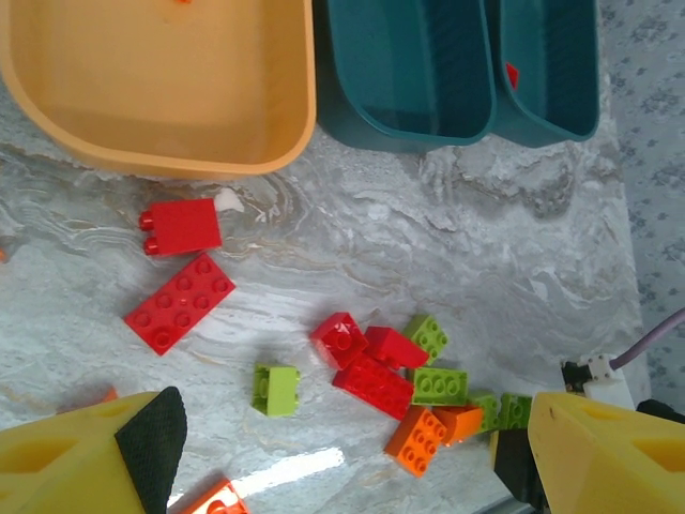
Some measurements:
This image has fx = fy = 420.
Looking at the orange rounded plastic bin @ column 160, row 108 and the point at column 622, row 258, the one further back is the point at column 622, row 258.
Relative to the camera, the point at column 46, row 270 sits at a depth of 24cm.
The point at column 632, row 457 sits 6cm from the camera.
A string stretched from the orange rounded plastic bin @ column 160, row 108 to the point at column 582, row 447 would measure 30cm.
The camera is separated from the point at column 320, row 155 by 35cm.
